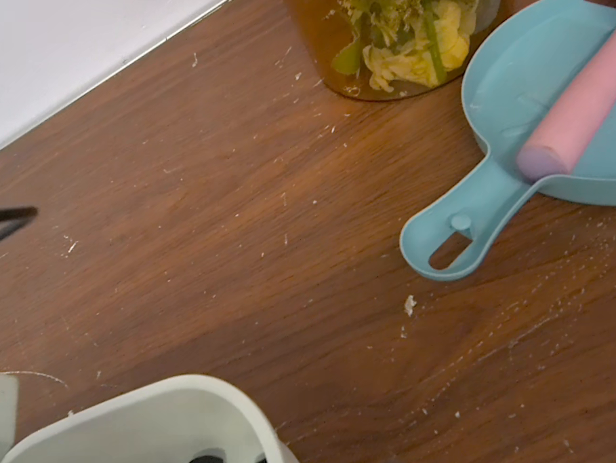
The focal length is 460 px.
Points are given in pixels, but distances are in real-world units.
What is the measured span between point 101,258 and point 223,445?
7.59 inches

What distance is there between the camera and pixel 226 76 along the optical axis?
41.6 cm

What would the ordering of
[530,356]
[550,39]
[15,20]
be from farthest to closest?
[15,20]
[550,39]
[530,356]

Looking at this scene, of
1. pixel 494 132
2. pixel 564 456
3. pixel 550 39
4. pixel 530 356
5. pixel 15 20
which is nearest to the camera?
pixel 564 456

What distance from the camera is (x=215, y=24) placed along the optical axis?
471mm

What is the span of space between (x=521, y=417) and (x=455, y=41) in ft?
0.69

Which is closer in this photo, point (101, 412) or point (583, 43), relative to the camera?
point (101, 412)

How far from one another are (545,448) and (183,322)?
205 mm

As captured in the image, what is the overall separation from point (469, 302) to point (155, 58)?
0.40 m

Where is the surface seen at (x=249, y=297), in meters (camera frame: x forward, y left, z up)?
(0.285, 0.038, -0.039)

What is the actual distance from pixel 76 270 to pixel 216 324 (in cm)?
15.2

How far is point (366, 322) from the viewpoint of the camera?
0.826 ft

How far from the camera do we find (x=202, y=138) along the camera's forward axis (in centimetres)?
38.3

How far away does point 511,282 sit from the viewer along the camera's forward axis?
0.24m

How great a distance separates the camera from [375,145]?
312 mm

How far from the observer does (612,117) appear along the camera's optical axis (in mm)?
260

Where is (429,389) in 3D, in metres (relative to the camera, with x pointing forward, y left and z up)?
(0.224, -0.057, -0.070)

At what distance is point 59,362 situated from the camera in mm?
315

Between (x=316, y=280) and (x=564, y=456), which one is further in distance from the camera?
(x=316, y=280)

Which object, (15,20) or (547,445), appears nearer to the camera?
(547,445)

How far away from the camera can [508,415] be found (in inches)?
8.22

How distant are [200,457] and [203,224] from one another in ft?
0.51

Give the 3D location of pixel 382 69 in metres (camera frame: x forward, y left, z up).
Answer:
(0.309, -0.048, 0.099)
